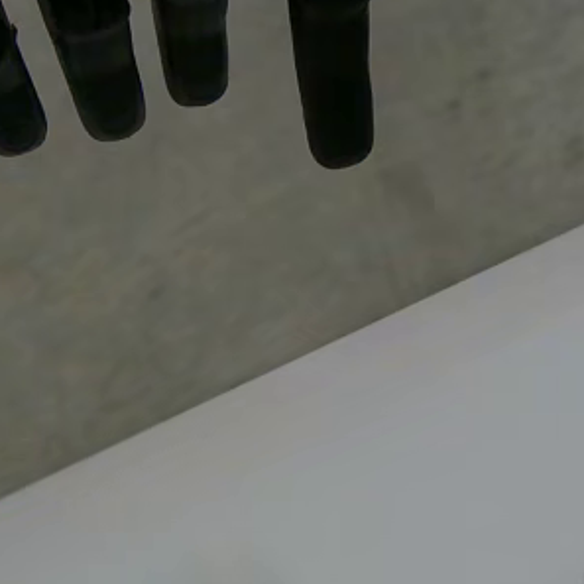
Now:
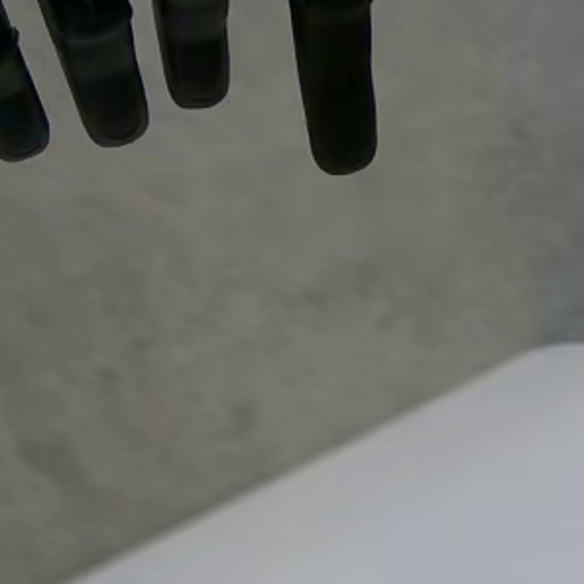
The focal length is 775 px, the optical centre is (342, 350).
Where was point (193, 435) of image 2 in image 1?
[528, 168]
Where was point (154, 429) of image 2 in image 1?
[494, 160]
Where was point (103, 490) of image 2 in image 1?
[450, 217]
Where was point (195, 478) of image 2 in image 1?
[530, 210]
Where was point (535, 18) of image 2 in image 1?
out of view
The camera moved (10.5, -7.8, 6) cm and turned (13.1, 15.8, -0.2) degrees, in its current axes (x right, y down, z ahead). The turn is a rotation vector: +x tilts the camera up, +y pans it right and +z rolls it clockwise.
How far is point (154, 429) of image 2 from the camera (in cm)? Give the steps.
Same point in image 1: (494, 160)
Lens distortion: small
Without the rotation = (494, 160) rotated by (-13.1, -15.8, 0.2) degrees = (276, 344)
Shift in x = 276 − 154 = 122 px
Pixels from centre = 276 − 342 = -66 px
Depth = (focal length × move right − pixels from centre × move ahead) / shift = (775 × 10.5 − (-66) × 6) / 122 = (8137.5 − (-396)) / 122 = 8533.5 / 122 = 69.9 cm
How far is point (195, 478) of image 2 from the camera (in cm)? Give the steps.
Same point in image 1: (530, 210)
Lens distortion: small
Without the rotation = (530, 210) rotated by (-13.1, -15.8, 0.2) degrees = (311, 391)
Shift in x = 311 − 195 = 116 px
Pixels from centre = 311 − 342 = -31 px
Depth = (focal length × move right − pixels from centre × move ahead) / shift = (775 × 10.5 − (-31) × 6) / 116 = (8137.5 − (-186)) / 116 = 8323.5 / 116 = 71.8 cm
